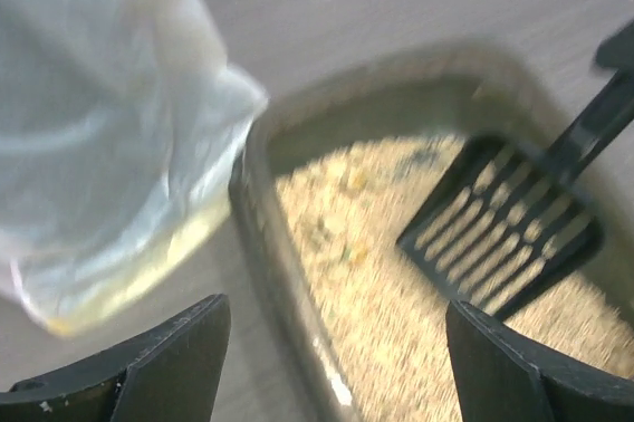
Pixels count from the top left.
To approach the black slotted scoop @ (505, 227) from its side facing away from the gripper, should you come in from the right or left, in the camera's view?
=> right
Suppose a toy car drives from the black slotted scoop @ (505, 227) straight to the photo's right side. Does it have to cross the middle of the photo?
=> no
